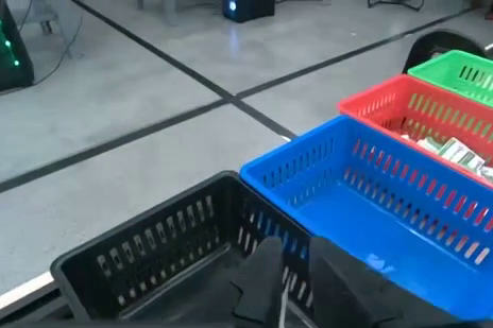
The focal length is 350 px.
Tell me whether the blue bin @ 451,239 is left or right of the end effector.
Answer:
right
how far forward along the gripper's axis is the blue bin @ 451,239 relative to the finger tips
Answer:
approx. 4.7 in
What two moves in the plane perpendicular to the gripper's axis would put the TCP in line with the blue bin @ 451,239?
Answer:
right by 4.7 in, then down by 2.2 in
